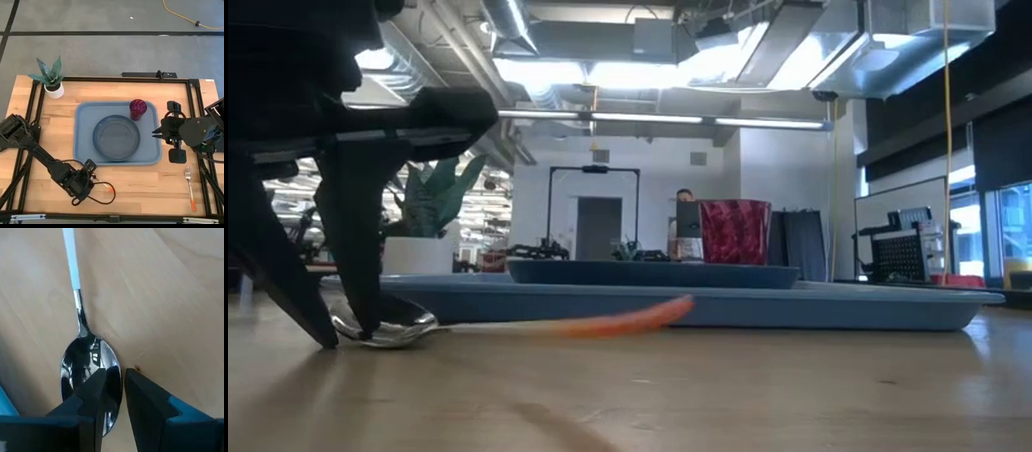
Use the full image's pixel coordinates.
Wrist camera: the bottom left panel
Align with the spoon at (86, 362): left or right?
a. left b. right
a
